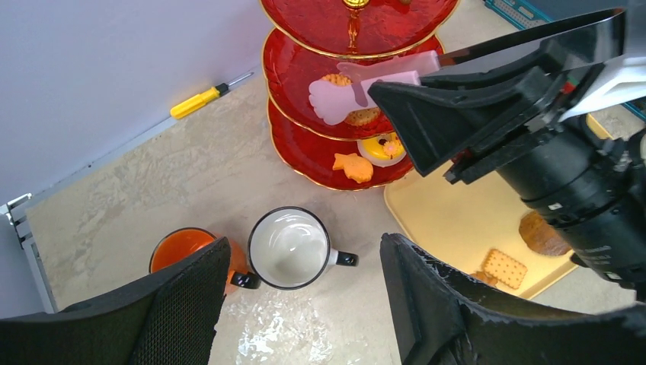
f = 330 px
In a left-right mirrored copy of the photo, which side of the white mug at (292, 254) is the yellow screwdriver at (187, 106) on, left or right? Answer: right
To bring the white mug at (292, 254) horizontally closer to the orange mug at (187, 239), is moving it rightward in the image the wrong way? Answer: yes
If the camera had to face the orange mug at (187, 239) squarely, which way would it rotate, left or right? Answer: left
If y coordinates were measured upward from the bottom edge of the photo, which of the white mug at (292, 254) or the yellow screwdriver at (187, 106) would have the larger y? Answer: the yellow screwdriver
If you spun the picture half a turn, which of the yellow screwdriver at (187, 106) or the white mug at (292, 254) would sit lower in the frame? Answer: the yellow screwdriver
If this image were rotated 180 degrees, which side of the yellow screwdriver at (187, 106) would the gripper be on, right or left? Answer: left
